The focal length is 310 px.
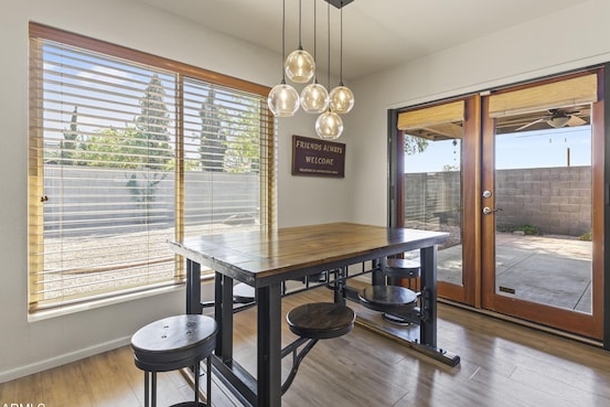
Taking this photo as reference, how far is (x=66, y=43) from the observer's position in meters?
2.15

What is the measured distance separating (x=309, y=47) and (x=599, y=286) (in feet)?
10.5

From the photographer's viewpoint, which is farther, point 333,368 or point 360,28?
point 360,28

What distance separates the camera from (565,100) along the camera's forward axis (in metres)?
2.32

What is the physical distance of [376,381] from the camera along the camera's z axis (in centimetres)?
188

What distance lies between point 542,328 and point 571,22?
2455 millimetres

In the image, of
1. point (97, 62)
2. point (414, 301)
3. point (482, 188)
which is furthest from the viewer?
point (482, 188)

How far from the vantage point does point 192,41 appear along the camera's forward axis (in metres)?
2.67

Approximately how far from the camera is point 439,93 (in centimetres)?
311

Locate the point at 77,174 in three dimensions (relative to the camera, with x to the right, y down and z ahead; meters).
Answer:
(-1.58, -0.20, 2.23)

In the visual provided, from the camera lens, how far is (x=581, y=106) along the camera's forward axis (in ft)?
7.59

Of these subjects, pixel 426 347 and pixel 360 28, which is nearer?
pixel 426 347

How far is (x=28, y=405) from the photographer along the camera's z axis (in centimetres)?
177

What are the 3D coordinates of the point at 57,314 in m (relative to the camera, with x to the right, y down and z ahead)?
(-1.62, 0.73, 2.14)

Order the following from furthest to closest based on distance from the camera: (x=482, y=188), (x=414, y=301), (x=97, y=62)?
(x=482, y=188)
(x=97, y=62)
(x=414, y=301)

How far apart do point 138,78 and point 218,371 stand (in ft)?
7.19

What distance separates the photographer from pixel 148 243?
255 centimetres

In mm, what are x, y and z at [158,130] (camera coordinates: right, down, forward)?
(-1189, -598, 2565)

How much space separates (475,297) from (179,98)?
325 cm

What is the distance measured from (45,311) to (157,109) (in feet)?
5.26

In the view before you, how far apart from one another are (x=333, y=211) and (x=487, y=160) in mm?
1803

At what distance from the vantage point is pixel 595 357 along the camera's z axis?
2079 mm

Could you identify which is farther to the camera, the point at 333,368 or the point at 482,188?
the point at 482,188
